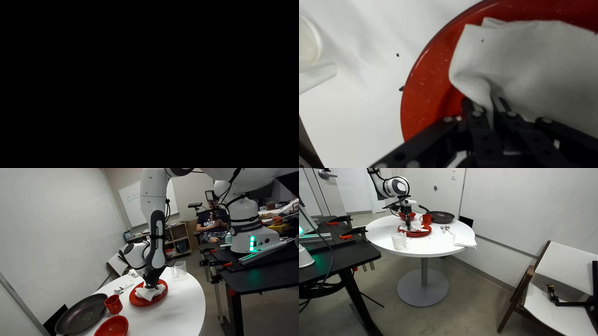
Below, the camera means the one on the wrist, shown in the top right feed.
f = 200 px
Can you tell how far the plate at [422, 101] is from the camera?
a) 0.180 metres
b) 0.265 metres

a) 0.180 metres

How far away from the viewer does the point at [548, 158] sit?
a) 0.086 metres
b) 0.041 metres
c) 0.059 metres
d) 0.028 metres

a) 0.086 metres

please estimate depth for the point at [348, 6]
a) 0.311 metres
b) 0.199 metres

b) 0.199 metres

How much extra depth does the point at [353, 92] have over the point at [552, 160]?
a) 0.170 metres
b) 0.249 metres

a) 0.170 metres

